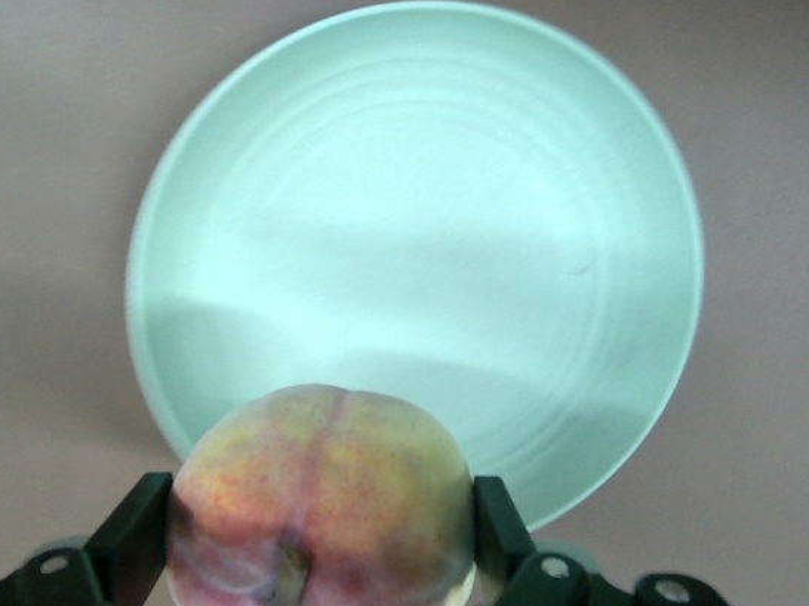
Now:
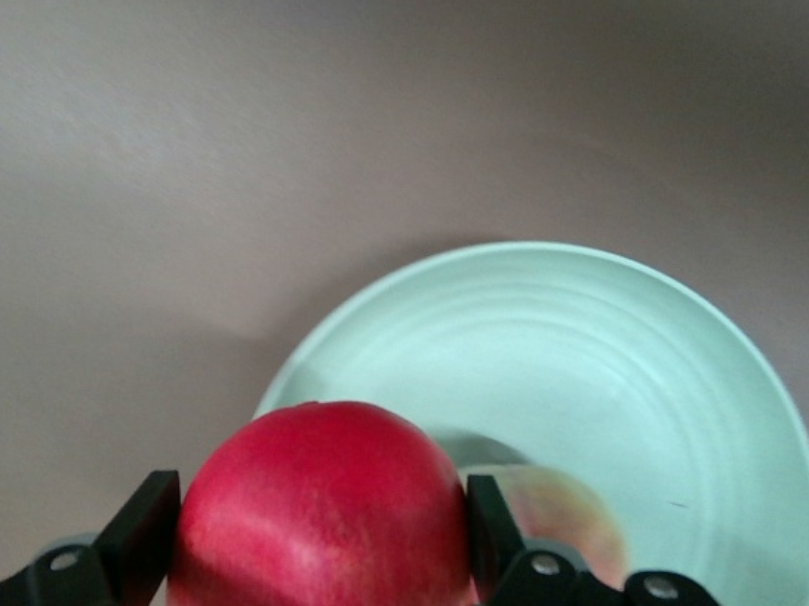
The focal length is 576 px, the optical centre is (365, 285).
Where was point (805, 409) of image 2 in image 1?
[696, 168]
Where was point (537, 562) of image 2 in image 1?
on the gripper
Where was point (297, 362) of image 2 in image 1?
[168, 169]
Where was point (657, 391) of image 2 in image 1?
[552, 163]
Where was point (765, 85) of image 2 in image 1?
out of view
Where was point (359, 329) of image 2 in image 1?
[231, 126]
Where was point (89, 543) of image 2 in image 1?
on the gripper
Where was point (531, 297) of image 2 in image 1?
[414, 72]
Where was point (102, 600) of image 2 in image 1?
on the gripper
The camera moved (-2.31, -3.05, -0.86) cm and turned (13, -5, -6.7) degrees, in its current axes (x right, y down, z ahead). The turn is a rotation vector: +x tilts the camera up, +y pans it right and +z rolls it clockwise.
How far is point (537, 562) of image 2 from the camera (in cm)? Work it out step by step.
Same point in image 1: it moves with the camera, so can't triangulate
Depth by eye ≈ 10.8 cm
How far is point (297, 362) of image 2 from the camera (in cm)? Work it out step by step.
Same point in image 1: (168, 169)
Lens distortion: small
Without the rotation = (168, 169) rotated by (-13, 5, 6.7) degrees = (233, 284)
Parallax in y = 284 − 362 = -78 px
Pixels from centre = 284 − 285 = -1 px
Depth = (focal length × move down − pixels from centre × move ahead) / parallax = (576 × (-3.05) − (-1) × (-0.86)) / (-78) = (-1756.8 − 0.86) / (-78) = -1757.66 / (-78) = 22.5 cm
